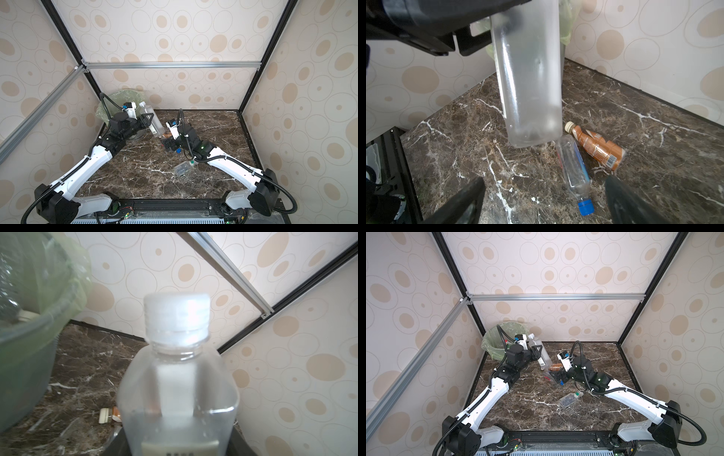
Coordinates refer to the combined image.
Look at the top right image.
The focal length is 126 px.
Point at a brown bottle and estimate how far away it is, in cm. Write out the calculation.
Location: (596, 149)
Endpoints: (587, 152), (599, 134)
Span in pixels = √((599 − 587)² + (152 − 134)²) = 22 px
Real span ≈ 5.4 cm
Depth = focal length × real span ÷ span in pixels = 126 × 5.4 ÷ 22 = 30.9 cm
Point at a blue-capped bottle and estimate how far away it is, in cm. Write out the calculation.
Location: (573, 167)
Endpoints: (564, 179), (586, 170)
Span in pixels = √((586 − 564)² + (179 − 170)²) = 24 px
Real span ≈ 5.3 cm
Depth = focal length × real span ÷ span in pixels = 126 × 5.3 ÷ 24 = 27.8 cm
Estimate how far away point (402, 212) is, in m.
0.312
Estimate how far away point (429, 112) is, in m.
0.547
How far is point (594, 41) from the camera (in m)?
0.517
